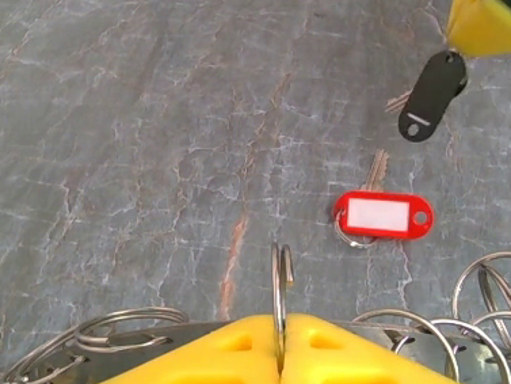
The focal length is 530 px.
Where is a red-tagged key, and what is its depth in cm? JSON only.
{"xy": [365, 212], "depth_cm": 26.6}
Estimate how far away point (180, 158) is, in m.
0.30
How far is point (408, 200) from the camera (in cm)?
26.3
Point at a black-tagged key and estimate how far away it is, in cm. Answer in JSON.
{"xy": [439, 83], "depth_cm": 25.7}
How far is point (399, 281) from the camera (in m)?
0.26
